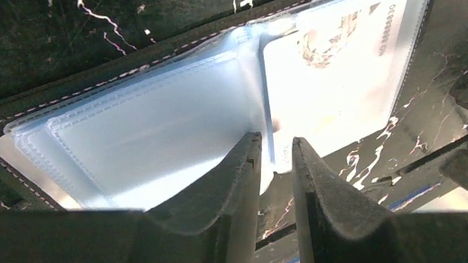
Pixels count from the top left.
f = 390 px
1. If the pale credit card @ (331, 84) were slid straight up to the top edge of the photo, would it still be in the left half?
no
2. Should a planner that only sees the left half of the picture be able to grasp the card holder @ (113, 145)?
yes
